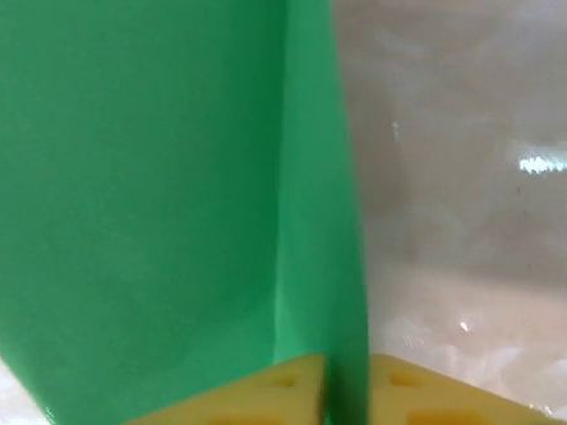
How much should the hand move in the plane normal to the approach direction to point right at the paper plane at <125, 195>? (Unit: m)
Go 0.044 meters left and 0.028 meters up.
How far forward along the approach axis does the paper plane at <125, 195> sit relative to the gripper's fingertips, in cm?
That'd be 2.0 centimeters.
